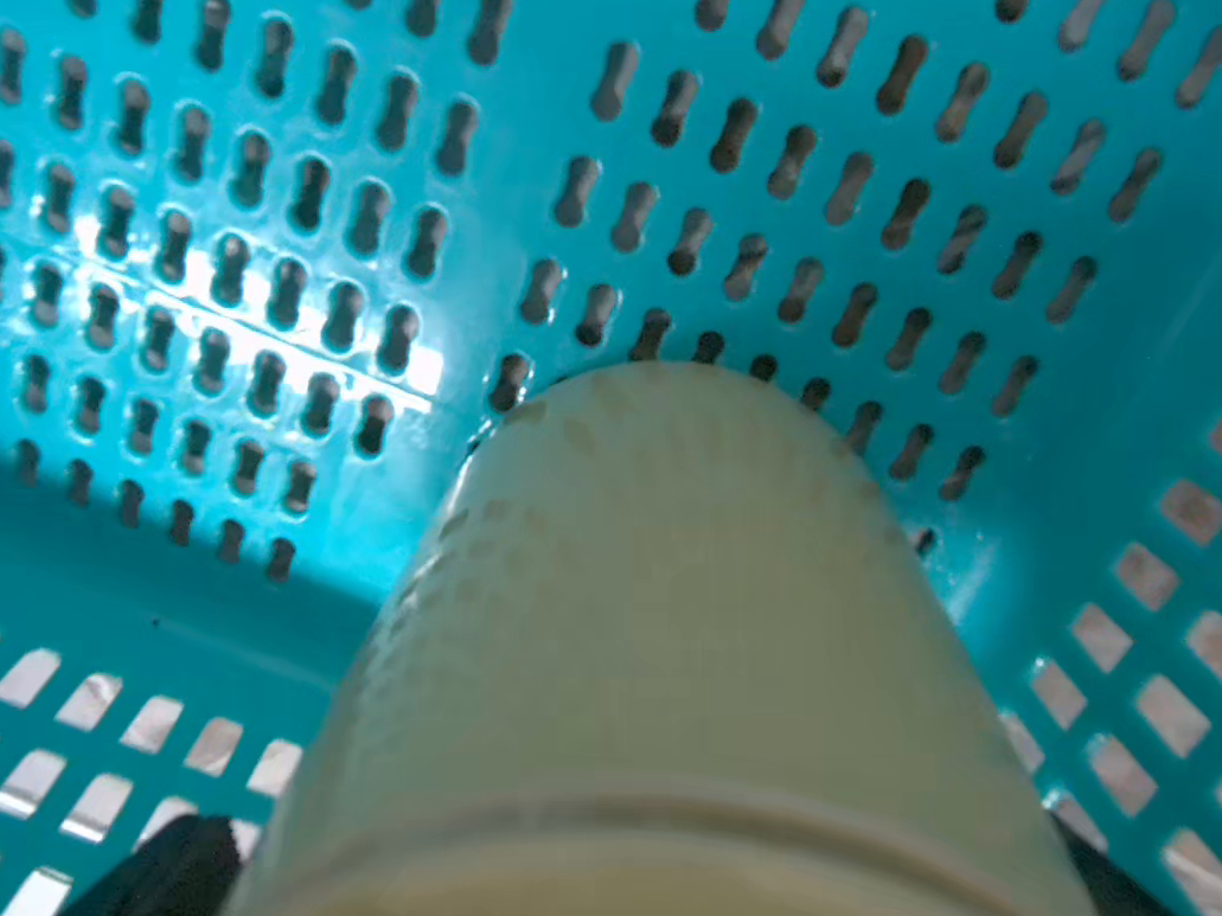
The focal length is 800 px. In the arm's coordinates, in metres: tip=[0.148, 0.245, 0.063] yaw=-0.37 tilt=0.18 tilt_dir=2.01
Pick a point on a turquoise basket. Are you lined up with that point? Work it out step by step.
Turquoise basket: at (130, 94)
Going straight down, the gripper lands at: (658, 604)
Error right in the image ≈ -0.083 m
Error up in the image ≈ 0.079 m
Image right, in the arm's axes = (cos(yaw), sin(yaw)) = (cos(-0.37), sin(-0.37)) = (0.932, -0.362)
Image up, in the arm's axes = (-sin(yaw), cos(yaw)) = (0.362, 0.932)
Move = error right × image right + error up × image up = -0.083 × (0.932, -0.362) + 0.079 × (0.362, 0.932) = (-0.049, 0.104) m
Target = tip + move = (0.148, 0.245) + (-0.049, 0.104) = (0.099, 0.349) m
Distance to move = √((-0.049)² + 0.104²) = 0.115 m
Lined up (within 0.02 m)? 0.115 ≥ 0.02, so no
